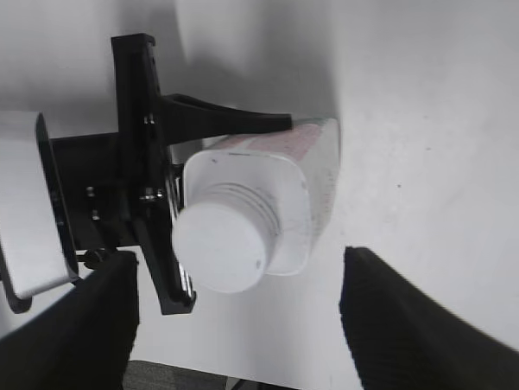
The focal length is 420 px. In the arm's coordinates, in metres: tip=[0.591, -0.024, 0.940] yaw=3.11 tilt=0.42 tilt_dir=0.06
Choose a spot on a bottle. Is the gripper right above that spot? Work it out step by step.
Bottle: pixel (255, 216)
Where the gripper would land: (289, 207)
Offset right in the picture ≈ -0.008 m
Offset up in the picture ≈ 0.003 m
Picture right, in the arm's axes = (cos(yaw), sin(yaw)) = (cos(3.11), sin(3.11)) = (-1.000, 0.032)
Picture up, in the arm's axes = (-sin(yaw), cos(yaw)) = (-0.032, -1.000)
Move = offset right · picture right + offset up · picture up = -0.008 · (-1.000, 0.032) + 0.003 · (-0.032, -1.000) = (0.008, -0.003) m
Target = tip + move = (0.591, -0.024) + (0.008, -0.003) = (0.599, -0.027) m
Distance to move = √(0.008² + (-0.003)²) = 0.009 m
Lined up (within 0.02 m)? 0.009 < 0.02, so yes
